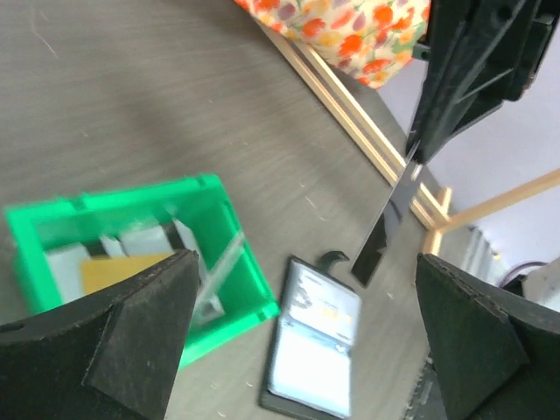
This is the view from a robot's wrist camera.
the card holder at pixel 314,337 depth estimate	0.388m.
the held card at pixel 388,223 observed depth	0.199m.
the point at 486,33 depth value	0.180m.
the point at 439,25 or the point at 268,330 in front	The point at 439,25.
